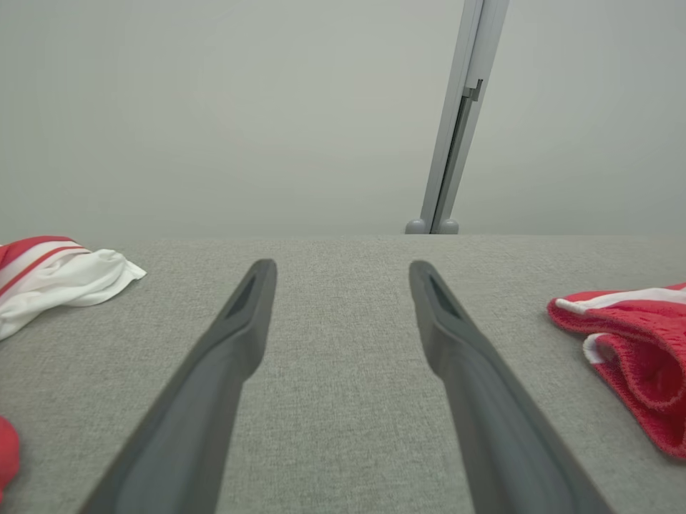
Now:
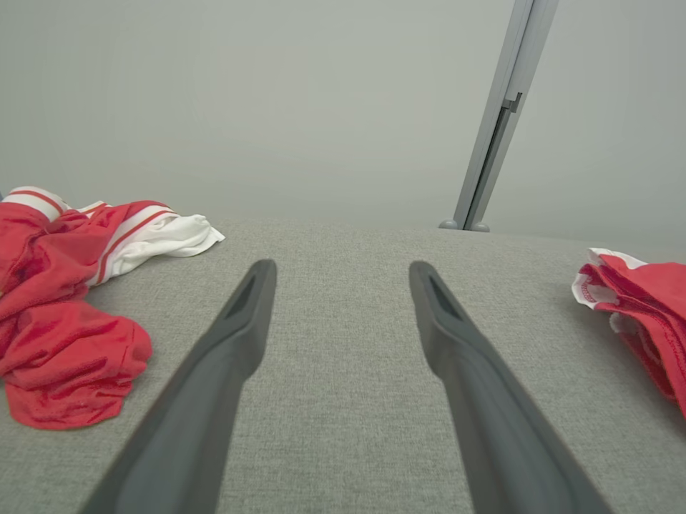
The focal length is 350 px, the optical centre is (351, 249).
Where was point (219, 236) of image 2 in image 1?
[138, 272]
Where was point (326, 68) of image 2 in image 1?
[266, 60]
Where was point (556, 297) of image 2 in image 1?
[546, 312]
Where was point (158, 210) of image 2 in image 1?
[53, 247]
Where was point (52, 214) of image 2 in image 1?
out of view
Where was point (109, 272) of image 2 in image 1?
out of view
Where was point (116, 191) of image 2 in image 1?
[36, 216]
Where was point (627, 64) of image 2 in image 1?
[588, 44]
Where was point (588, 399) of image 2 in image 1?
[603, 452]
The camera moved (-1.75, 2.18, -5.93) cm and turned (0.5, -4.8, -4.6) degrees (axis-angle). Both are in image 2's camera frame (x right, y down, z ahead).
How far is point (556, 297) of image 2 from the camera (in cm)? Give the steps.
Match in image 1: (546, 312)
Lens distortion: small
Corrected for the turn = (546, 312) rotated by (-0.5, 4.8, 4.6) degrees = (581, 336)
Parallax in y = 336 - 297 = 39 px
Pixels from centre = 336 - 249 = 87 px
Depth = (focal length * move down - pixels from centre * move ahead) / parallax = (350 * 2.18 - 87 * (-5.93)) / 39 = (763 - (-515.91)) / 39 = 1278.91 / 39 = 32.8 cm
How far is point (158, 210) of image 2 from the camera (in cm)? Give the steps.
Match in image 1: (53, 247)
Lens distortion: too large to triangulate
Estimated depth ~ 33.4 cm
